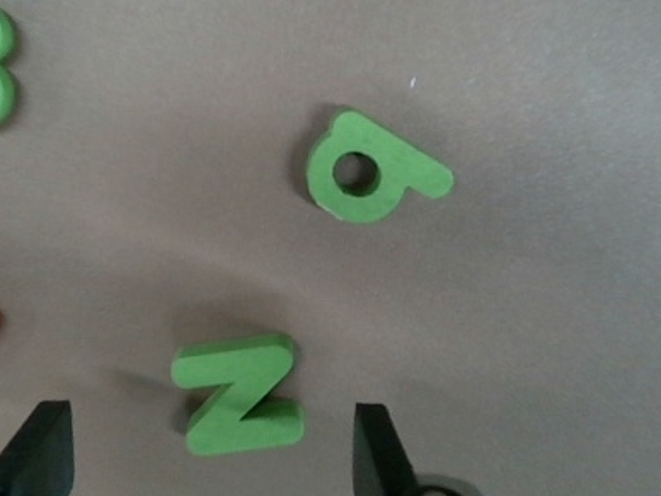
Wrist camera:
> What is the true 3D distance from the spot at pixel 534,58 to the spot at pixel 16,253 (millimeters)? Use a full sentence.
Measured point to point, the spot at pixel 534,58 and the spot at pixel 16,253 are 137 mm apart.
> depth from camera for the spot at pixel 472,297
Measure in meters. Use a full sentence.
The spot at pixel 472,297 sits 0.179 m from the camera.
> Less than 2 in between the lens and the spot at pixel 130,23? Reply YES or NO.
NO
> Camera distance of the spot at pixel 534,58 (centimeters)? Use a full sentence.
In camera coordinates, the spot at pixel 534,58 has a depth of 16.1 cm.
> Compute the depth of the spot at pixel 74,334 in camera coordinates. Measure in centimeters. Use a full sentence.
In camera coordinates, the spot at pixel 74,334 has a depth of 17.1 cm.
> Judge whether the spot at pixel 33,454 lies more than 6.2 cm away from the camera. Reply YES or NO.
YES
